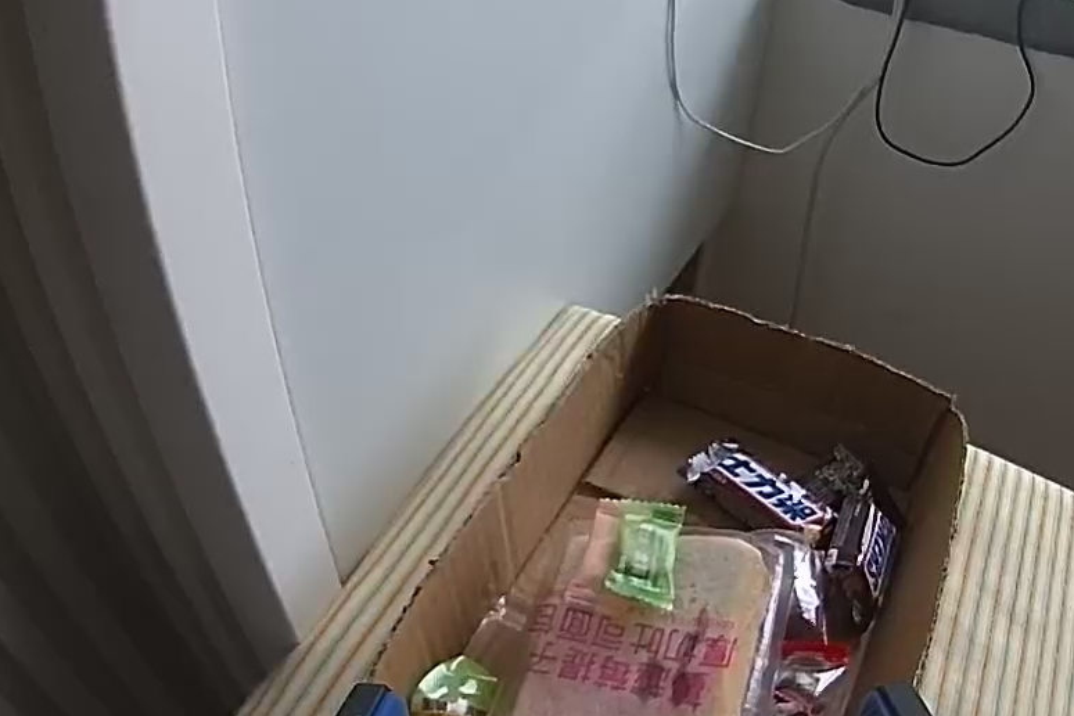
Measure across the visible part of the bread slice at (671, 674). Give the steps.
True size ~ 7.7 cm
Edge pixels: (530, 651), (756, 689)
Apparent size = sqrt((756 - 530)**2 + (689 - 651)**2) = 229 px
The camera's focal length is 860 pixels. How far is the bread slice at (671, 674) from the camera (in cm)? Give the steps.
Depth = focal length * true size / apparent size = 860 * 7.7 / 229 = 28.9 cm
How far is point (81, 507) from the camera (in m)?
0.33
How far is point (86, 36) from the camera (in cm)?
14.4
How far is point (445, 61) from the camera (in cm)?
28.8
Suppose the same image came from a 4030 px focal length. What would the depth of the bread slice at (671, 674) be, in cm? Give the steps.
Depth = focal length * true size / apparent size = 4030 * 7.7 / 229 = 135.5 cm
